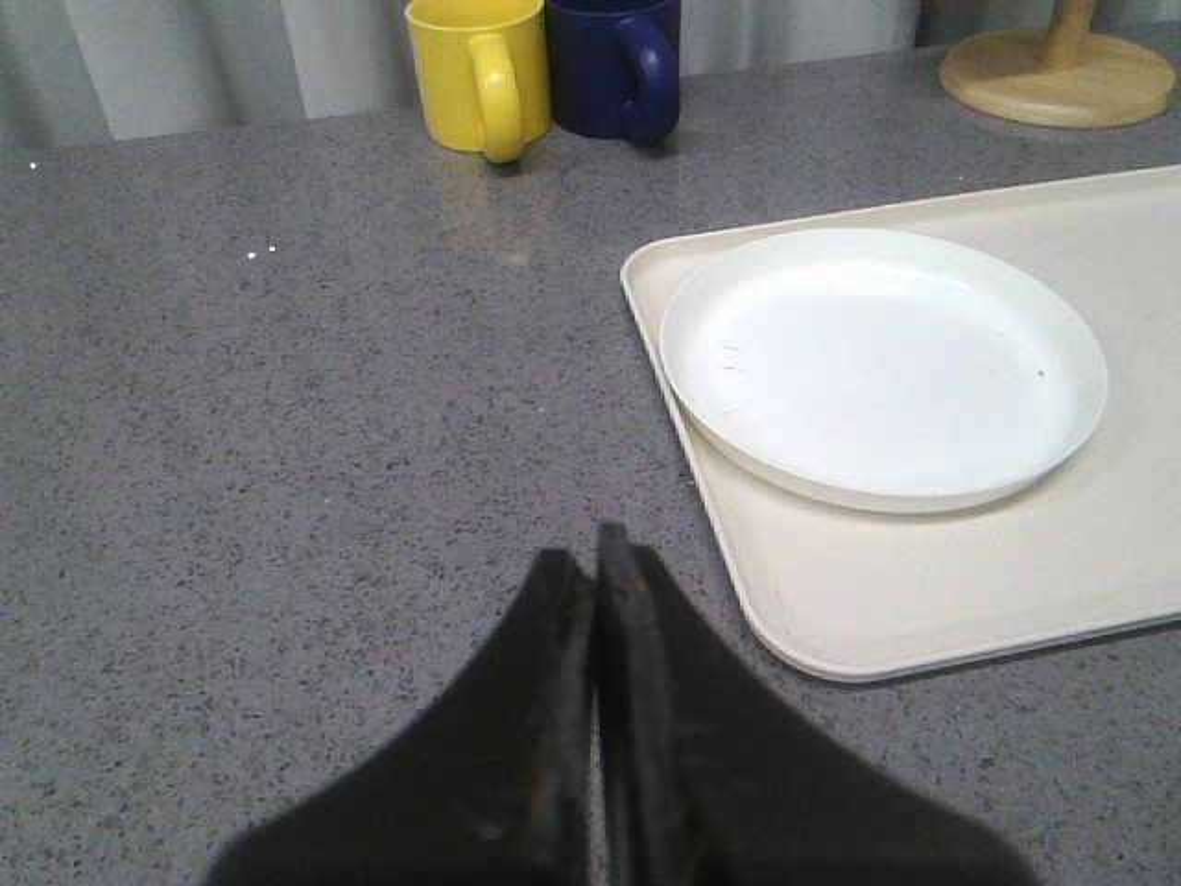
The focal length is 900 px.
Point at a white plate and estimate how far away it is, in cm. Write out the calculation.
Position in the image: (879, 370)
Edge pixels: (662, 330), (1101, 410)
Apparent span = sqrt((1101 - 662)^2 + (410 - 330)^2) = 446 px
Physical span ≈ 18.1 cm
Depth = focal length * physical span / apparent span = 900 * 18.1 / 446 = 36.5 cm
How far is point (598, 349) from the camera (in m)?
0.432
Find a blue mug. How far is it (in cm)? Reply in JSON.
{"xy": [613, 47], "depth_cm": 55.6}
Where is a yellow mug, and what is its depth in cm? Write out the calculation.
Position in the image: (482, 65)
Edge pixels: (418, 84), (547, 75)
Apparent span = sqrt((547 - 418)^2 + (84 - 75)^2) = 129 px
Physical span ≈ 8.3 cm
Depth = focal length * physical span / apparent span = 900 * 8.3 / 129 = 57.9 cm
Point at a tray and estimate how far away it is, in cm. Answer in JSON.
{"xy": [855, 595], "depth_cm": 31.8}
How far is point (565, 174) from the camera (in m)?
0.567
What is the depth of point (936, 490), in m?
0.349
